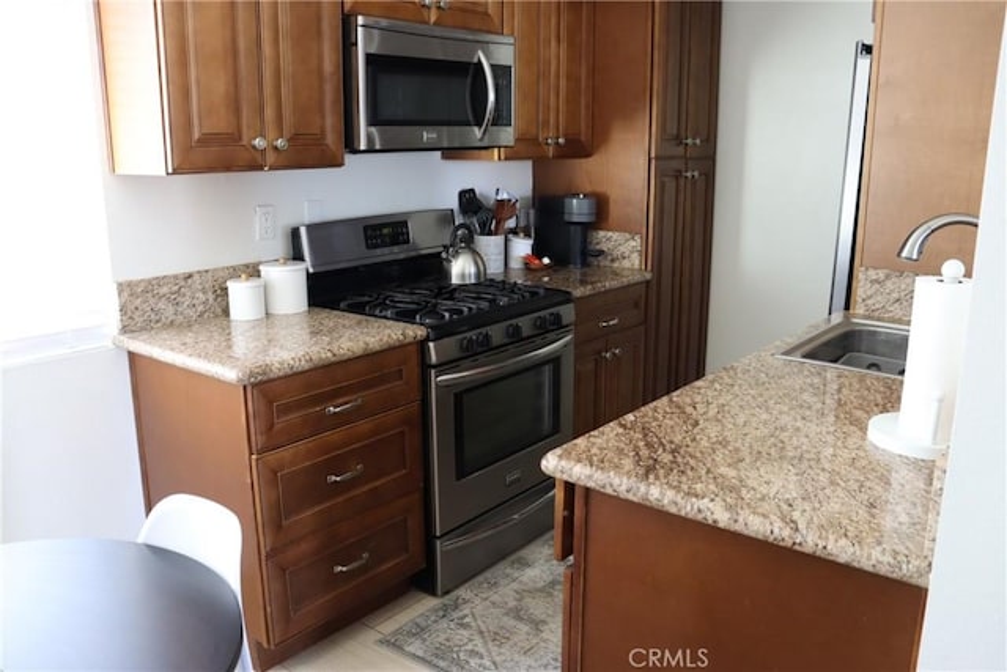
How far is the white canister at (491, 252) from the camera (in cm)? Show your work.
Edge pixels: (490, 235), (490, 275)
Real size ~ 16.7 cm
Size in pixels = 275 - 235 = 40 px
Focal length ~ 830 px
Depth = focal length * real size / size in pixels = 830 * 16.7 / 40 = 346.5 cm
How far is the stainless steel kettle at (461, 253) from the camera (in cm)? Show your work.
Edge pixels: (457, 224), (470, 284)
Real size ~ 23.8 cm
Size in pixels = sqrt((470 - 457)**2 + (284 - 224)**2) = 61 px
Depth = focal length * real size / size in pixels = 830 * 23.8 / 61 = 323.8 cm
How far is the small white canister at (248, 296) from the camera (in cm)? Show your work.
Edge pixels: (246, 276), (246, 321)
Real size ~ 14.2 cm
Size in pixels = 321 - 276 = 45 px
Depth = focal length * real size / size in pixels = 830 * 14.2 / 45 = 261.9 cm
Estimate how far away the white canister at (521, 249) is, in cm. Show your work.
Edge pixels: (519, 233), (519, 269)
Real size ~ 15.6 cm
Size in pixels = 269 - 233 = 36 px
Depth = focal length * real size / size in pixels = 830 * 15.6 / 36 = 359.7 cm
